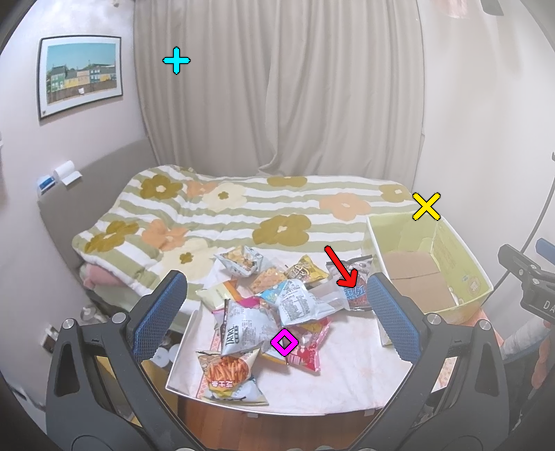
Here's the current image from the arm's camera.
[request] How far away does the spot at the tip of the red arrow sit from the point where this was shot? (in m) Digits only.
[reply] 0.421
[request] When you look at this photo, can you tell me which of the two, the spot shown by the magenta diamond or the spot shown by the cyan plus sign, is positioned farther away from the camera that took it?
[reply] spot shown by the cyan plus sign
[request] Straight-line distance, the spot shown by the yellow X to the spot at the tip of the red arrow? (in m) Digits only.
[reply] 1.213
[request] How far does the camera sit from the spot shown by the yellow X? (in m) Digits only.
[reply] 1.232
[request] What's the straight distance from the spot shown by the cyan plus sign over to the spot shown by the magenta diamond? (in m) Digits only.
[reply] 1.899
